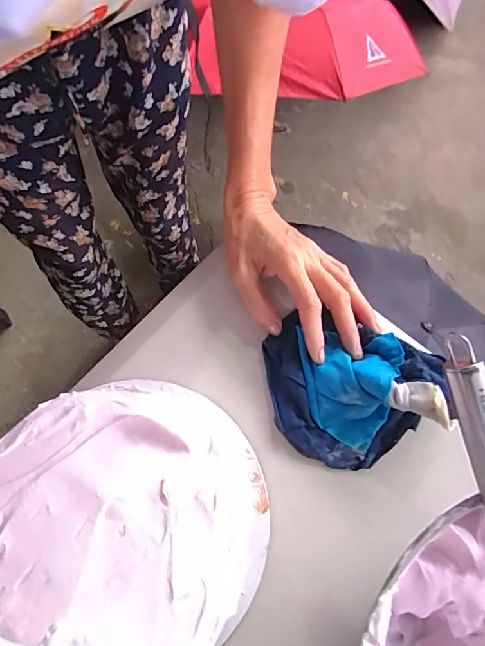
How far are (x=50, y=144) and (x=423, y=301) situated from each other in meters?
0.661

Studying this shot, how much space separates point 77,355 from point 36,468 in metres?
0.892

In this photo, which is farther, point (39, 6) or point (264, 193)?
point (264, 193)

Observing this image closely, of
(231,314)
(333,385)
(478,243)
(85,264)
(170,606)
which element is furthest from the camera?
(478,243)

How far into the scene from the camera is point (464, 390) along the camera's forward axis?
18.8cm

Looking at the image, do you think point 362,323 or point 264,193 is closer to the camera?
point 362,323

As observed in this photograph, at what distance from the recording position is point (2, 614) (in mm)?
199

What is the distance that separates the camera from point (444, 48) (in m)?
1.490

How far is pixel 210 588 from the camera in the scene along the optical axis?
0.660ft

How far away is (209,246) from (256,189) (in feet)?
2.828

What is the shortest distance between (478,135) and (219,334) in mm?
1348

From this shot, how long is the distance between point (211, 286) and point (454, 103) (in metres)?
1.408

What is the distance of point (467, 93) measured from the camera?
1370 mm

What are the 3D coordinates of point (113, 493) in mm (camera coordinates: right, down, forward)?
(-67, 89, 213)

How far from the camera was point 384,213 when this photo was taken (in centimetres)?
119.6

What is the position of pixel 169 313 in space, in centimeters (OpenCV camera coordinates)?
(-6.1, -0.8, 34.4)

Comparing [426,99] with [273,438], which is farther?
[426,99]

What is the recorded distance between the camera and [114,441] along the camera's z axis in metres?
0.224

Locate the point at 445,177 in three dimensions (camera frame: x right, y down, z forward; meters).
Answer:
(0.613, -0.439, 1.237)

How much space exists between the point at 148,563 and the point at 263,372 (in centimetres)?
15.6

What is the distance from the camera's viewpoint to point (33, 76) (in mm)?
388

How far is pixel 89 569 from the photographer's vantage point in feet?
0.664

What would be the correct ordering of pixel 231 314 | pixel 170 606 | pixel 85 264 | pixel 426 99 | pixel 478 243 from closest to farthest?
pixel 170 606 < pixel 231 314 < pixel 85 264 < pixel 478 243 < pixel 426 99
